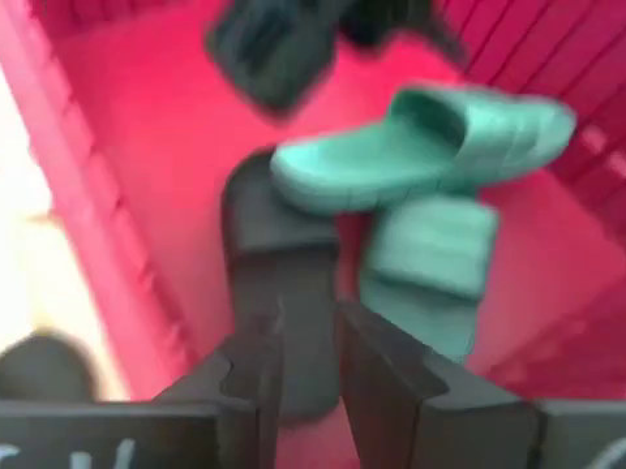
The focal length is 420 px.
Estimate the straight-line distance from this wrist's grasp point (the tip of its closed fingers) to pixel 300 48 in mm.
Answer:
82

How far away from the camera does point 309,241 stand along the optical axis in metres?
0.306

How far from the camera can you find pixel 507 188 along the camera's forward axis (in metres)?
0.429

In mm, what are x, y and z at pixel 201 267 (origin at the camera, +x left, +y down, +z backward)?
(94, 28, -349)

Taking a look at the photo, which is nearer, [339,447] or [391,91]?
[339,447]

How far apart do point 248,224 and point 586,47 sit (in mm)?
322

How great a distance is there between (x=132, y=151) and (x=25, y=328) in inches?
7.14

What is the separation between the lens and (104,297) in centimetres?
14.7

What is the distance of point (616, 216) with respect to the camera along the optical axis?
0.412m

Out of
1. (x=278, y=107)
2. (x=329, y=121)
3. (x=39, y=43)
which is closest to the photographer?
(x=278, y=107)

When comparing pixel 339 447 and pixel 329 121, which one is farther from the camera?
pixel 329 121

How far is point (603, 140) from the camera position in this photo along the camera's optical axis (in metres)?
0.395

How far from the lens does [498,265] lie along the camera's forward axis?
0.390 m

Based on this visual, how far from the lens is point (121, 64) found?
0.439 m

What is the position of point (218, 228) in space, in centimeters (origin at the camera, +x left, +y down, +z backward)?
(8.4, -0.5, -36.6)

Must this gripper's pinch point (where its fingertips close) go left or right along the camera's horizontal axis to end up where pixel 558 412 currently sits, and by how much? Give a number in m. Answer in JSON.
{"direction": "right", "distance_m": 0.022}

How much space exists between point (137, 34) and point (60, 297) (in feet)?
1.005

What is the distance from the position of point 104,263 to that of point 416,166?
25.1 cm

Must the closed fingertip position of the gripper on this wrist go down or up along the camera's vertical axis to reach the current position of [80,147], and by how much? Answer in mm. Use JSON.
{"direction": "up", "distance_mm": 58}

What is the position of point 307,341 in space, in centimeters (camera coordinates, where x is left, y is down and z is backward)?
(0.5, 7.3, -28.8)

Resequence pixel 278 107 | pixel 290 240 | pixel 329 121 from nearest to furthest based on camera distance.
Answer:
pixel 278 107, pixel 290 240, pixel 329 121

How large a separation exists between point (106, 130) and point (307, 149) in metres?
0.209

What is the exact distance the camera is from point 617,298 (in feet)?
1.218

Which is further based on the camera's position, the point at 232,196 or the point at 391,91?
the point at 391,91

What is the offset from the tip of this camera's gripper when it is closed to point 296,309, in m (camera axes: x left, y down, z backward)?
(0.012, 0.033, -0.187)

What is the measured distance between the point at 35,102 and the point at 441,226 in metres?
0.274

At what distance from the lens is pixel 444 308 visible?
32.2 centimetres
